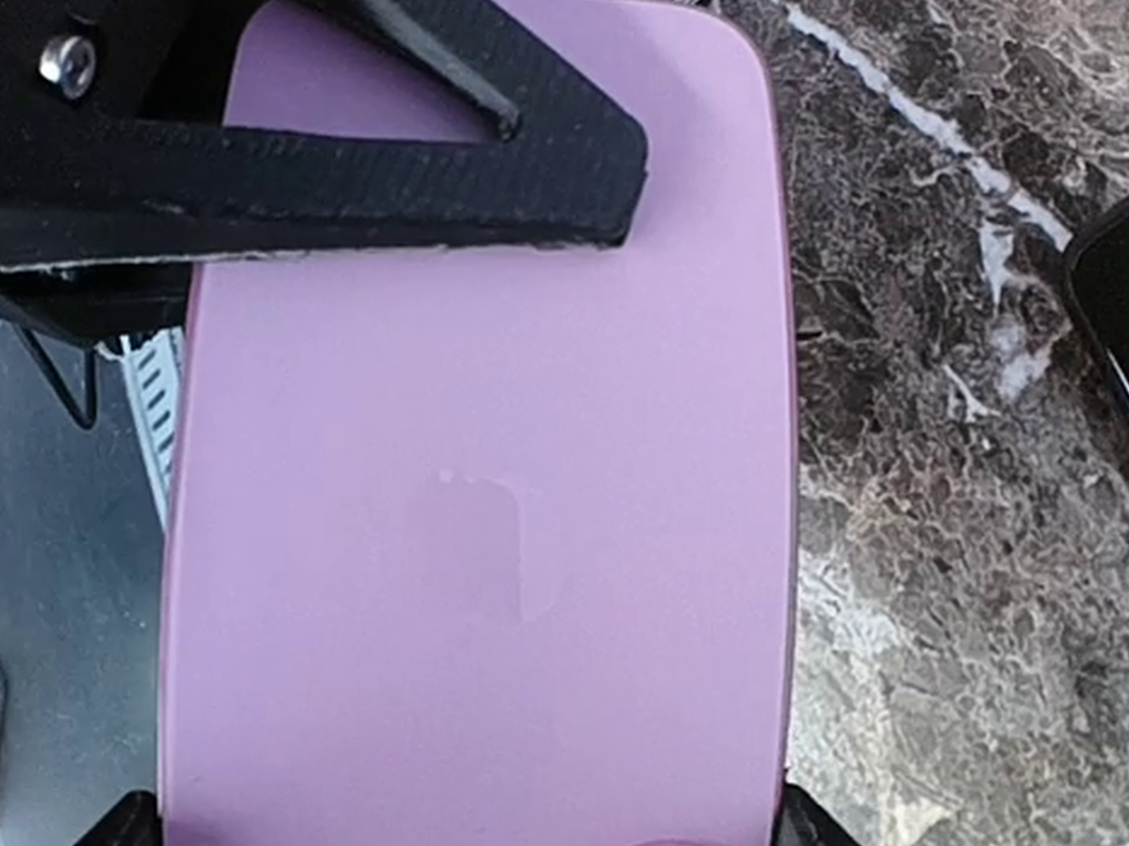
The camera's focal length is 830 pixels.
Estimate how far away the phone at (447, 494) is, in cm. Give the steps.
Real size ≈ 6.9 cm
Edge pixels: (175, 494), (794, 494)
Apparent size = 794 - 175 = 619 px
Depth = focal length × real size / apparent size = 830 × 6.9 / 619 = 9.3 cm
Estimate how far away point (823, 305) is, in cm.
19.9
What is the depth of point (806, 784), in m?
0.194
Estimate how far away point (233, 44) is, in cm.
10.0
